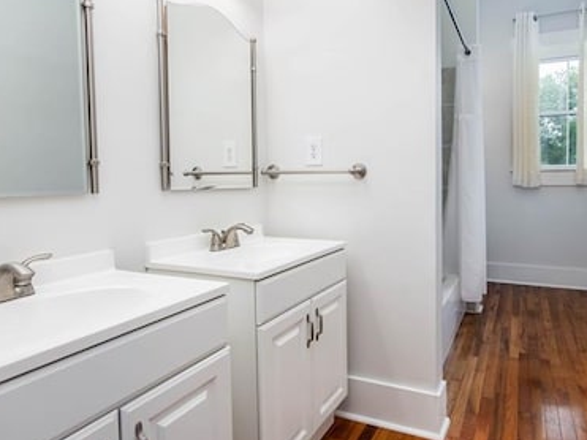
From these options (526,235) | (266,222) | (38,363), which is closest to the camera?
(38,363)

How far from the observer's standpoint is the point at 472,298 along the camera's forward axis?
2844mm

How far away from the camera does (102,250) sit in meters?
1.35

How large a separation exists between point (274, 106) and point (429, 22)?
793 millimetres

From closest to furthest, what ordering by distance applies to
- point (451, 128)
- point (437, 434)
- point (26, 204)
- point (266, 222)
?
point (26, 204) → point (437, 434) → point (266, 222) → point (451, 128)

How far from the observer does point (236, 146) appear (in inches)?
71.7

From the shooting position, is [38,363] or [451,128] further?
[451,128]

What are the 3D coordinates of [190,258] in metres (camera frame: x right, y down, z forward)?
(-0.33, 0.12, 1.49)

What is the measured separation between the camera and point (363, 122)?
172 centimetres

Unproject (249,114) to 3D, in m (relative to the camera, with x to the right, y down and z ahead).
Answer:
(-0.18, -0.48, 1.86)

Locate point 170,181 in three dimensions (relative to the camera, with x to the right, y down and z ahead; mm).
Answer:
(-416, -143, 1533)

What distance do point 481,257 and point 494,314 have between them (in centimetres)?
53

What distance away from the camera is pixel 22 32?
3.78 ft

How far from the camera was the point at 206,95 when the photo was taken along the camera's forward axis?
1656 mm

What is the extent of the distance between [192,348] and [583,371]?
6.95ft

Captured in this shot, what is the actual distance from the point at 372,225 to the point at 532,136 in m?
2.52

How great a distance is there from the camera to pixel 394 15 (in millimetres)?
1595

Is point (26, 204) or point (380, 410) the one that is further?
point (380, 410)

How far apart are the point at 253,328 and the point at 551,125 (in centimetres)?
349

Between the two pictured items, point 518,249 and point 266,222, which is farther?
point 518,249

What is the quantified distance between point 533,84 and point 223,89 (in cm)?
294

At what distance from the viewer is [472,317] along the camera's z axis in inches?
118

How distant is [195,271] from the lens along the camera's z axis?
135 cm
